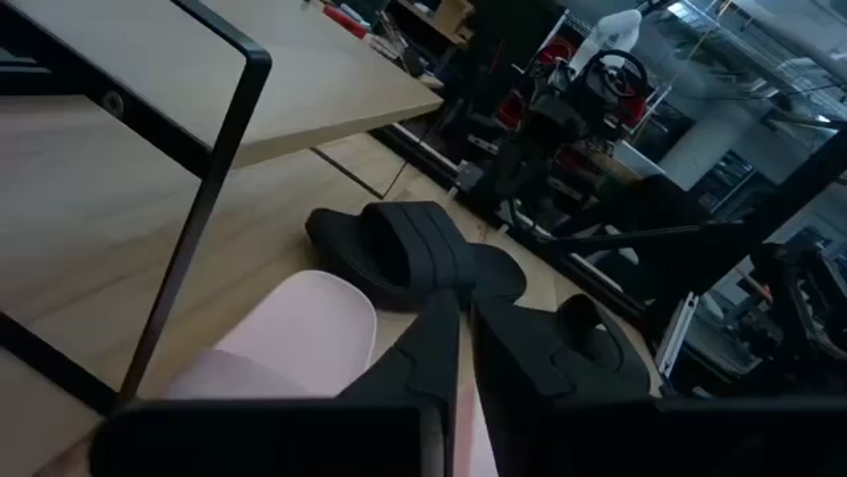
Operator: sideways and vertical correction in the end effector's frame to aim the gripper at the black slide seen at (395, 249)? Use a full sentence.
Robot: To center the black slide seen at (395, 249) on the tool axis, the gripper moves 39 millimeters left and 82 millimeters down.
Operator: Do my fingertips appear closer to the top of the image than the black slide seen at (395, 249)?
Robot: No.
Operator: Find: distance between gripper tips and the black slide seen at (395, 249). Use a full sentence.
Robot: The gap between the jaw tips and the black slide seen at (395, 249) is about 277 millimeters.
